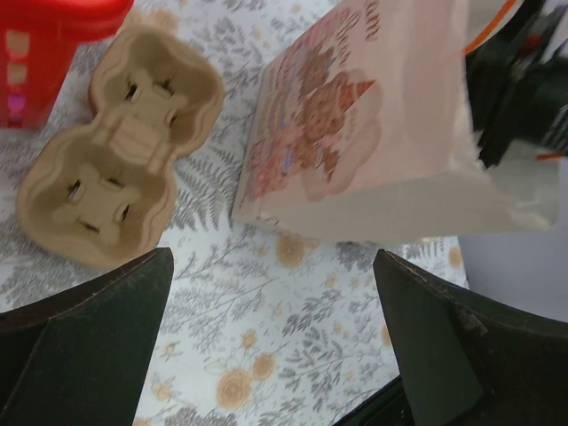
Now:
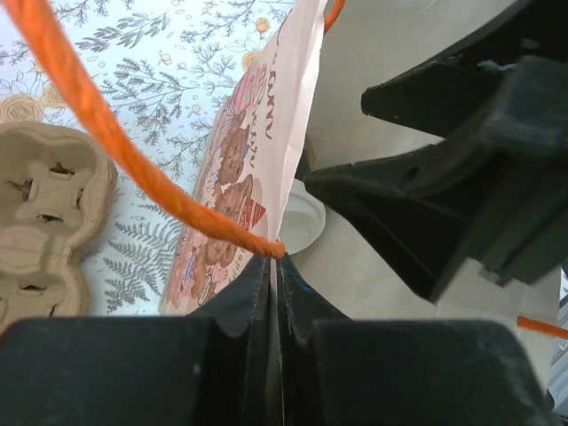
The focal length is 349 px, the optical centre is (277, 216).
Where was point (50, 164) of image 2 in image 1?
[159, 77]
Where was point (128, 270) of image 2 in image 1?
[185, 198]
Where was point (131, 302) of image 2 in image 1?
[181, 227]
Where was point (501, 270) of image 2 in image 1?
moved
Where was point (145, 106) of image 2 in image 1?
[232, 65]
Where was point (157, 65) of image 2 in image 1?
[249, 35]
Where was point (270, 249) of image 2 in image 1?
moved
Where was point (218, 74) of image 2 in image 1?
hidden
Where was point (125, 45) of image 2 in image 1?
[228, 7]
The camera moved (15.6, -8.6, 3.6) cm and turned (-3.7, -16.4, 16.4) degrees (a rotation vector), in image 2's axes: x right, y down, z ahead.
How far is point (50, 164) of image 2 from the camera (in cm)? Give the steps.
Same point in image 1: (159, 77)
Lens distortion: small
Without the rotation = (159, 77) rotated by (3.7, 16.4, -16.4) degrees = (225, 85)
Parallax in x = 225 - 50 = 175 px
Pixels from centre = 225 - 277 = -52 px
Depth = (focal length × move right - pixels from centre × move ahead) / parallax = (349 × 15.6 - (-52) × 3.6) / 175 = (5444.4 - (-187.2)) / 175 = 5631.6 / 175 = 32.2 cm
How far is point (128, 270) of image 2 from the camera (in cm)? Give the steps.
Same point in image 1: (185, 198)
Lens distortion: small
Without the rotation = (185, 198) rotated by (3.7, 16.4, -16.4) degrees = (281, 188)
Parallax in x = 281 - 128 = 153 px
Pixels from centre = 281 - 277 = 4 px
Depth = (focal length × move right - pixels from centre × move ahead) / parallax = (349 × 15.6 - 4 × 3.6) / 153 = (5444.4 - 14.4) / 153 = 5430 / 153 = 35.5 cm
